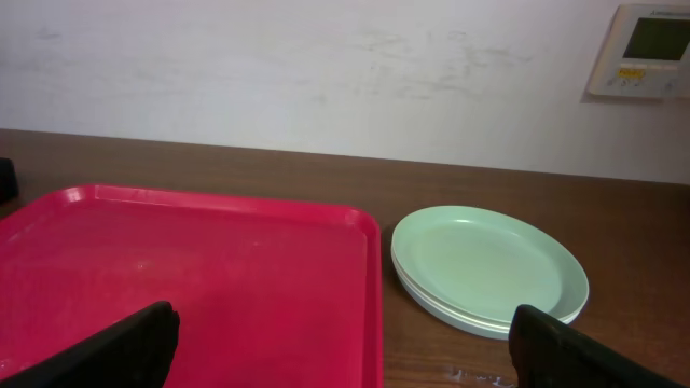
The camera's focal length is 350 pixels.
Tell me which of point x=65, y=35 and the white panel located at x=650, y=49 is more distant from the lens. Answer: point x=65, y=35
